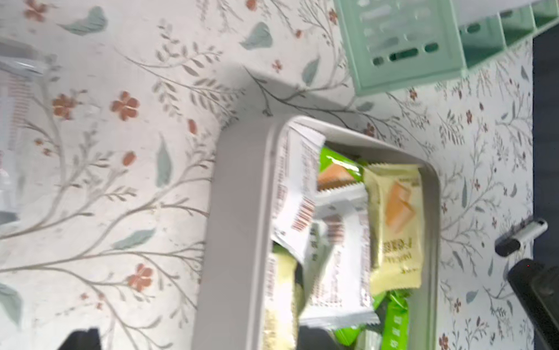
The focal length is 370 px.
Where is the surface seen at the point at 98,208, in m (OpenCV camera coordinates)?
(-0.102, 0.018, 0.196)

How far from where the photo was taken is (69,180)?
0.18 meters

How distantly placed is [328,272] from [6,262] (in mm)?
188

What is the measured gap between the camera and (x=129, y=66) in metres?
0.21

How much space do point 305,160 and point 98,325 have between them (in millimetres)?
154

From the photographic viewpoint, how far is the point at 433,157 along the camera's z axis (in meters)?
0.46

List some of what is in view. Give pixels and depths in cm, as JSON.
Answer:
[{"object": "box wall", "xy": [237, 242], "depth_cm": 22.5}]

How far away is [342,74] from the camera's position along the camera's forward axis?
0.35 metres

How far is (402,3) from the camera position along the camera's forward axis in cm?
31.4

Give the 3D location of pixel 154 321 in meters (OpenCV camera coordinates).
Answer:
(-0.076, 0.083, 0.223)

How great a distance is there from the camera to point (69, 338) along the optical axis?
3.23 inches

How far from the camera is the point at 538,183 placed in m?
0.72

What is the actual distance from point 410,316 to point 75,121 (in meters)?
0.29

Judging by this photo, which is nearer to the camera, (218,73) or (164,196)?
(164,196)

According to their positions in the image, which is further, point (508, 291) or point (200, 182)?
point (508, 291)

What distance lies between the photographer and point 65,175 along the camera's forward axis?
18.3 centimetres

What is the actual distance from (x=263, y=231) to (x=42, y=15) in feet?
0.54

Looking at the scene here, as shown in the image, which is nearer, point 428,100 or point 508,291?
point 428,100
